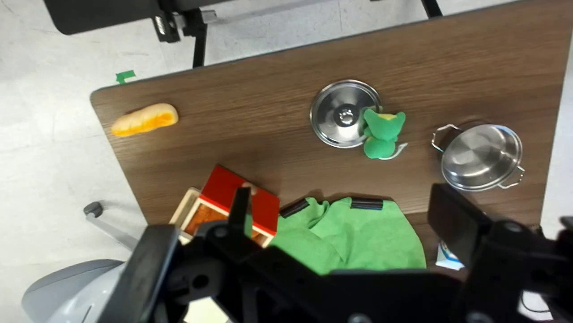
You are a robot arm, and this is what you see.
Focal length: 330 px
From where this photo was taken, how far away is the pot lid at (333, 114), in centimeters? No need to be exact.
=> Approximately 46 centimeters.
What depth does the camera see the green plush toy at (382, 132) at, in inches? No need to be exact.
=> Approximately 17 inches.
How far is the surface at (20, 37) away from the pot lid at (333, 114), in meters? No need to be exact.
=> Approximately 1.28 meters.
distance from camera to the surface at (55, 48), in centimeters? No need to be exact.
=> Approximately 117 centimeters.
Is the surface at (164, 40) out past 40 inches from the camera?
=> No.
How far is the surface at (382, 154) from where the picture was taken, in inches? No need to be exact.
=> Approximately 18 inches.
